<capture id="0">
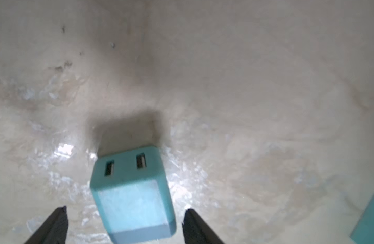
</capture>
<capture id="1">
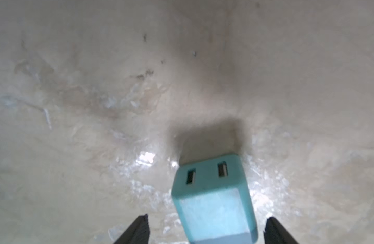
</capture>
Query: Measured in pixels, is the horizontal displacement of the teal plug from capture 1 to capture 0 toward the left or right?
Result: left
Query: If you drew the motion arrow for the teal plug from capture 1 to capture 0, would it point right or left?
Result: left
